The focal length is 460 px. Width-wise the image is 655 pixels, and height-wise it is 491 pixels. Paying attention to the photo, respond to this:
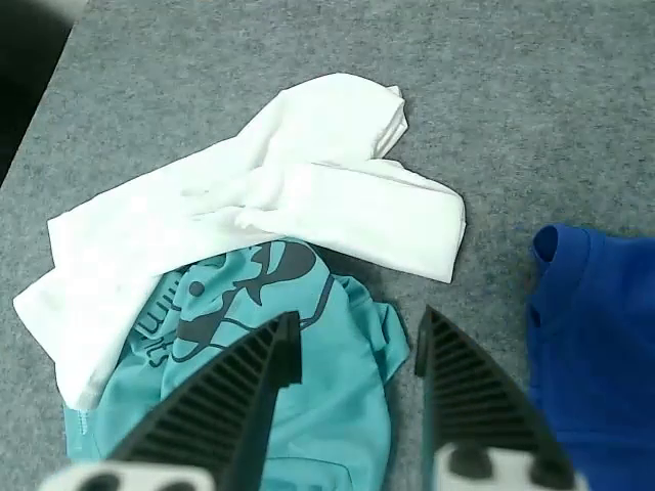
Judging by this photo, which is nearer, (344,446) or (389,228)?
(344,446)

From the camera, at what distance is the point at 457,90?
35.4cm

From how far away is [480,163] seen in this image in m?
0.332

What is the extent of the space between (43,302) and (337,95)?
25.7 centimetres

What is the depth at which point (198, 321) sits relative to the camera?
0.903 feet

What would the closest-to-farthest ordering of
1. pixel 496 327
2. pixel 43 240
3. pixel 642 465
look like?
pixel 642 465 → pixel 496 327 → pixel 43 240

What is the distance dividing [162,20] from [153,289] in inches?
11.48

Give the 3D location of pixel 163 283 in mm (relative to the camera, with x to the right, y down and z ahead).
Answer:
(-106, 24, 302)

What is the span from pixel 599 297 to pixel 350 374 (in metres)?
0.146

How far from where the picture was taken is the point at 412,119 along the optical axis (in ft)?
1.169

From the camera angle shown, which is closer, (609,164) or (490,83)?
(609,164)

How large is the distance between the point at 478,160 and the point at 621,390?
17.1cm

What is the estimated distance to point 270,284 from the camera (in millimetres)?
276

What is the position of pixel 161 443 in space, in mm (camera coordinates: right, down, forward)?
(-30, 35, 83)

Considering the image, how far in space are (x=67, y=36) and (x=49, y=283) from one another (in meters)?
0.305

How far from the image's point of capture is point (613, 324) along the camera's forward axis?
0.829ft

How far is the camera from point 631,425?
241 mm

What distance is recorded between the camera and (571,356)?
0.832ft

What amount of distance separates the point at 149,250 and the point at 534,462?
0.269 metres

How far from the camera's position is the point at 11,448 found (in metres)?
0.333

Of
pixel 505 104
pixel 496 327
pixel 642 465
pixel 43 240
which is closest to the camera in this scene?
pixel 642 465

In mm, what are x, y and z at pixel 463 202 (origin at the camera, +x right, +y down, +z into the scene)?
(92, -30, 309)
